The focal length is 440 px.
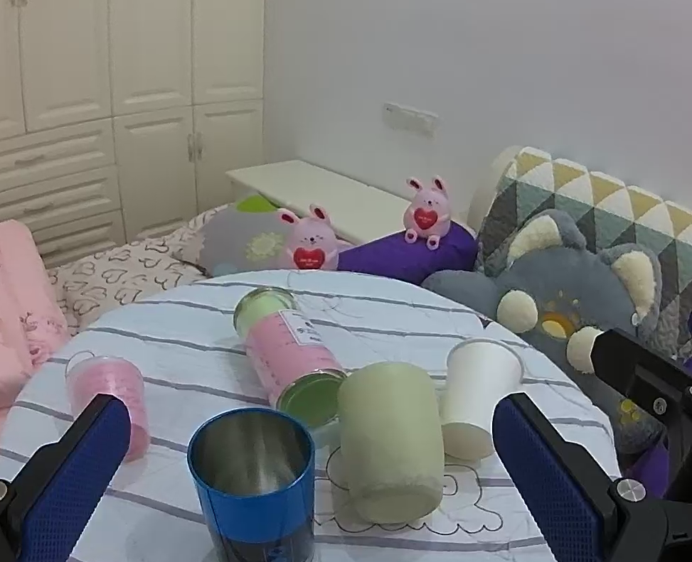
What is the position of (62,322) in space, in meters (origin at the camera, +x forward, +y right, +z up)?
(0.861, -0.651, -0.100)

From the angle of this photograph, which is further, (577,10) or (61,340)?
(577,10)

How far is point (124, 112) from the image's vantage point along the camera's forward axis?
5.457ft

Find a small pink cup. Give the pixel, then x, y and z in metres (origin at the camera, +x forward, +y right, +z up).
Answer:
[121, 382], at (0.304, -0.173, -0.081)

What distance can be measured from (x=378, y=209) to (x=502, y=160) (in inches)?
20.77

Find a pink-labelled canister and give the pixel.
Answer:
[291,354]

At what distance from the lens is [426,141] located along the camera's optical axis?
146.3 centimetres

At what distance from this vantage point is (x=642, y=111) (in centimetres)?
87.7

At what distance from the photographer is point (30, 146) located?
1.425m

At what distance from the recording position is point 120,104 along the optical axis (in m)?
1.635

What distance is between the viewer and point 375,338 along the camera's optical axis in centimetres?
47.2

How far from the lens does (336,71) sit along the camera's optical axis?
167.4 cm

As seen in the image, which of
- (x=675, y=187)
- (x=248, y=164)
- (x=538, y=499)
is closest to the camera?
(x=538, y=499)

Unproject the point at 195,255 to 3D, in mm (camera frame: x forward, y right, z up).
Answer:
(1408, -501, 85)

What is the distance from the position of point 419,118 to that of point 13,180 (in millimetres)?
1664

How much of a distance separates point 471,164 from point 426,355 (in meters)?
1.060

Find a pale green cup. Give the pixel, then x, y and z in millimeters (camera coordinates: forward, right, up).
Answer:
(389, 451), at (271, 30, -111)

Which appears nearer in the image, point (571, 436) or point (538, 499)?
point (538, 499)

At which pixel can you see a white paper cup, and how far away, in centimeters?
[477,398], 32.8 centimeters

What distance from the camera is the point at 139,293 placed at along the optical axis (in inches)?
49.15

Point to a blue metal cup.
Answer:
[252, 495]

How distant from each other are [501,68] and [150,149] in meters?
1.534
